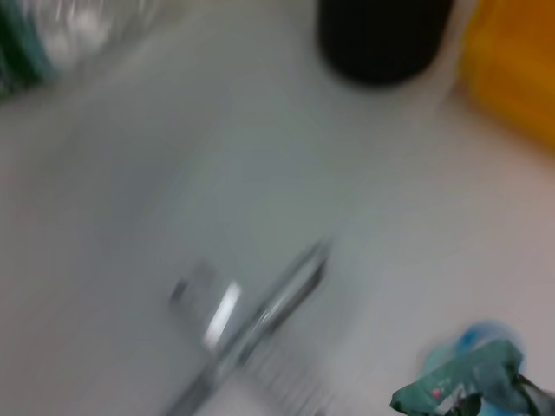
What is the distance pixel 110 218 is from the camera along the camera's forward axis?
0.312 m

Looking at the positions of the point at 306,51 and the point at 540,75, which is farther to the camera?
the point at 306,51

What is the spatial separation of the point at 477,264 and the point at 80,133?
248 millimetres

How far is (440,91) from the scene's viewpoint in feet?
1.031

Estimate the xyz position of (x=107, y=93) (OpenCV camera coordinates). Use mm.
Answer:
(-112, -74, 335)

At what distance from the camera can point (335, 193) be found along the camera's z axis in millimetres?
304

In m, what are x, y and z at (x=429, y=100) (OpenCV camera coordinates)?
(0.087, -0.064, 0.313)

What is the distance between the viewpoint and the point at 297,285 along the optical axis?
0.283m

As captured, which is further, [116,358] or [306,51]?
[306,51]

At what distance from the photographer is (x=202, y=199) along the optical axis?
310mm

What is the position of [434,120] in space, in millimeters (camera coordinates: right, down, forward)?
(89, -52, 310)

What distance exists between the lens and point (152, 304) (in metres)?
0.295

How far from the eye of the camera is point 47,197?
320 mm

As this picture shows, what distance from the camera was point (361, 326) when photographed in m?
0.282

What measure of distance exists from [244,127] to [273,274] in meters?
0.092

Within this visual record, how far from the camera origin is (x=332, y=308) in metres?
0.286

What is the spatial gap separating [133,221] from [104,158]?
46 mm

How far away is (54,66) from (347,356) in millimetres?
259

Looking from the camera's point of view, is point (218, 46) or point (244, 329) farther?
point (218, 46)

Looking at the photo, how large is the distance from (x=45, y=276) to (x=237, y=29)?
0.627 ft

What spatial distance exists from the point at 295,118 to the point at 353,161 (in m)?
0.045
